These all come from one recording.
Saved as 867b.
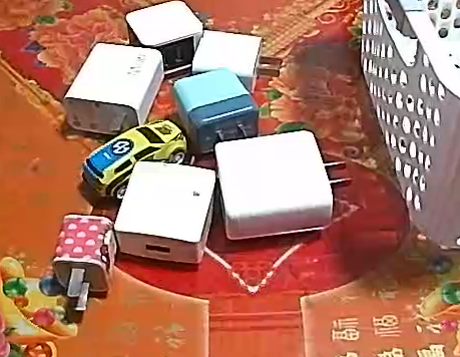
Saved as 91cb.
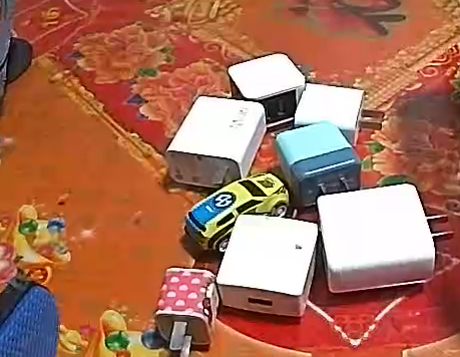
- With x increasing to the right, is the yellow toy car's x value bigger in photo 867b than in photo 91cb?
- no
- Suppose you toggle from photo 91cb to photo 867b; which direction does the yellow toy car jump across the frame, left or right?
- left
